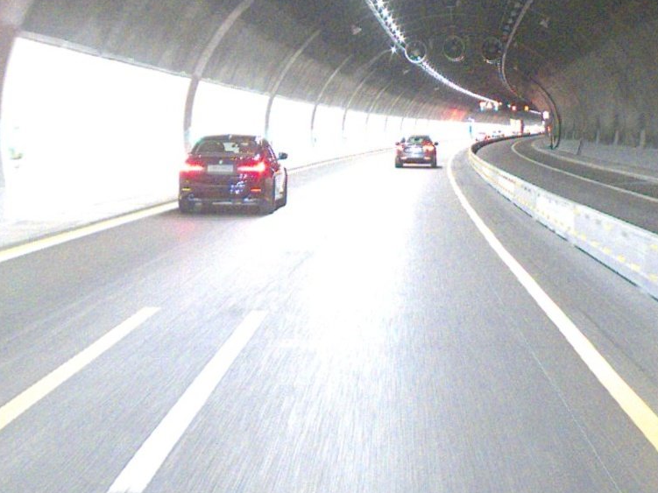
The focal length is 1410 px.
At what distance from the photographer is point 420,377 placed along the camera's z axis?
9111mm

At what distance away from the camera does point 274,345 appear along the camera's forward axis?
10.5 metres

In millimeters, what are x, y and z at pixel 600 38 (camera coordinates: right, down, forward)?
(12176, -8853, 62398)

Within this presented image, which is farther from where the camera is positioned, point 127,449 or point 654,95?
point 654,95

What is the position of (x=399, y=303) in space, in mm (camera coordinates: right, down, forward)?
(643, 494, 13030)

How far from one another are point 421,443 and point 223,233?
1496 cm

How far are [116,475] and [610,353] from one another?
444 cm

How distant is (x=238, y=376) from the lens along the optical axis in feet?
30.5

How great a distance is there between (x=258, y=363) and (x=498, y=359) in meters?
1.64

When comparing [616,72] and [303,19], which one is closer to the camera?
[303,19]

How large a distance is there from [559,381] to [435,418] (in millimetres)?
1425

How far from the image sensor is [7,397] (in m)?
8.57

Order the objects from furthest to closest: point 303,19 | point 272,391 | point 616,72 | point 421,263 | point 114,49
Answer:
point 616,72, point 303,19, point 114,49, point 421,263, point 272,391

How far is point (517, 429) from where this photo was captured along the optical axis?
746 centimetres

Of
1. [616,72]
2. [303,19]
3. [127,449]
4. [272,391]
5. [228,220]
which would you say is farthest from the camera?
[616,72]

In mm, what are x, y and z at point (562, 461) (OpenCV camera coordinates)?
(1107, 973, 6763)

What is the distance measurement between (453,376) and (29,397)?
2609 mm

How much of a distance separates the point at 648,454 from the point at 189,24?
3221 cm

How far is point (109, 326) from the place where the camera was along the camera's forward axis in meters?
11.8

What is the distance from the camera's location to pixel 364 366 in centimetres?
951

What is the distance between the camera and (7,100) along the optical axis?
24511 millimetres

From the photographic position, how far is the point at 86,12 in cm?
2770
